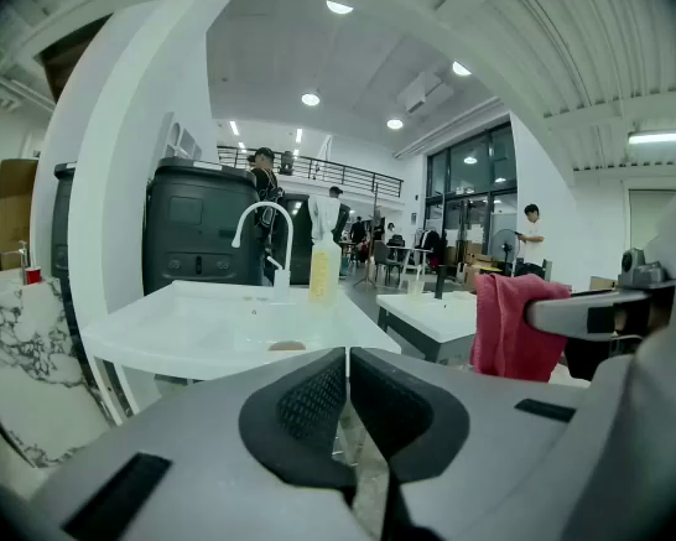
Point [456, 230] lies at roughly 5.44 metres from the camera.
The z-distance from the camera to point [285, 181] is 5.39 metres.
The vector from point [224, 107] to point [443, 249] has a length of 8.03 metres.
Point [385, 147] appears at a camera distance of 6.18 metres.
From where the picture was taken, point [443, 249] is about 5.88 metres away.
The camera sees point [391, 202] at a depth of 6.61 metres.
